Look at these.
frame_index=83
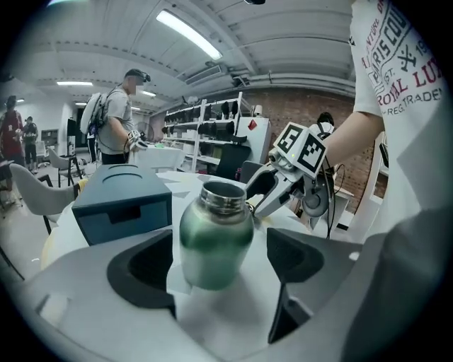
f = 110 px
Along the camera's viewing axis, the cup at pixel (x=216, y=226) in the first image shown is seven centimetres out.
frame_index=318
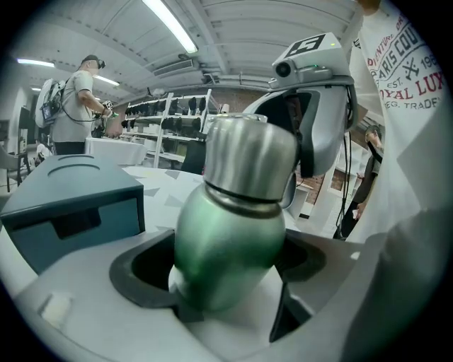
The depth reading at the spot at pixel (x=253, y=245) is seven centimetres.
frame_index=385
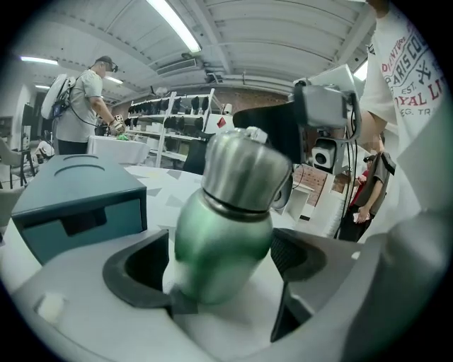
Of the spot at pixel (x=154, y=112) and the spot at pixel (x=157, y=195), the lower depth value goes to the spot at pixel (x=157, y=195).
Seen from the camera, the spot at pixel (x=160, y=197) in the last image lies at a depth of twenty-three centimetres.
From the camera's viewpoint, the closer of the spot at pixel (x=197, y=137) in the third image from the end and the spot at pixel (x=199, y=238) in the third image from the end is the spot at pixel (x=199, y=238) in the third image from the end.
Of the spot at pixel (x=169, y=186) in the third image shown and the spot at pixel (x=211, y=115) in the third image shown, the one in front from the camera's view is the spot at pixel (x=169, y=186) in the third image shown.
